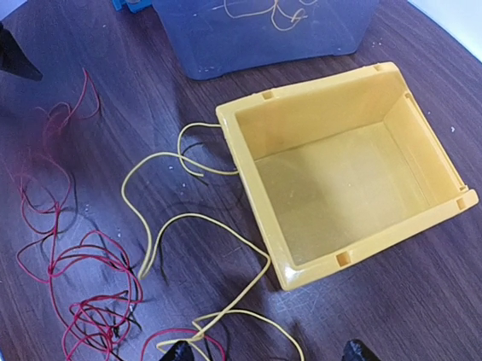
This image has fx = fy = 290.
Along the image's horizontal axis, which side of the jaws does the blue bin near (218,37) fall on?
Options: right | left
left
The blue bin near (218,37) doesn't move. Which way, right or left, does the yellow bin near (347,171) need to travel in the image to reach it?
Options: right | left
left
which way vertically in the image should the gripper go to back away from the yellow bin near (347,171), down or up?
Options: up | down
down
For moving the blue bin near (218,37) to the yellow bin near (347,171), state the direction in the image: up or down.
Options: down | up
down
